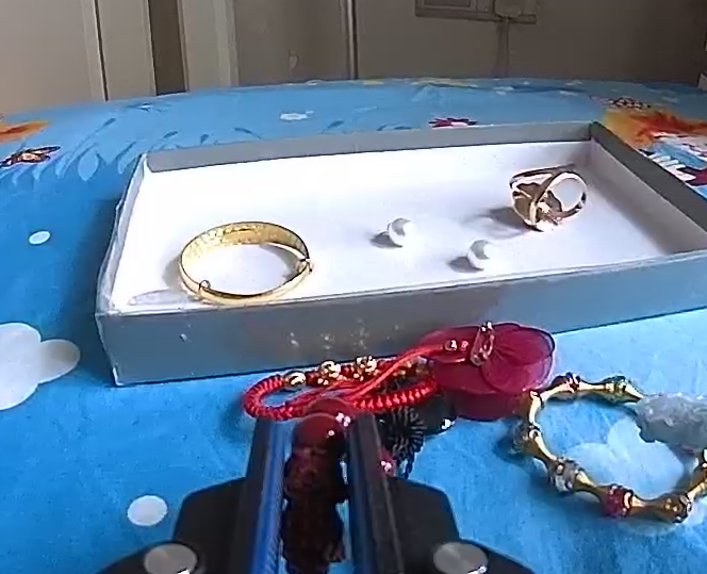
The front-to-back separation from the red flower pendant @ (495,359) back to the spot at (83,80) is 69cm.
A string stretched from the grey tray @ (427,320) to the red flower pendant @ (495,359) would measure 3cm.
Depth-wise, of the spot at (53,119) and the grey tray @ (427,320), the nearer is the grey tray @ (427,320).
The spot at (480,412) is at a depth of 22cm.
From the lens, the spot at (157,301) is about 28cm away.
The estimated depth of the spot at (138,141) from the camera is 47cm.
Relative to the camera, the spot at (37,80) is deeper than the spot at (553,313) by 65cm.
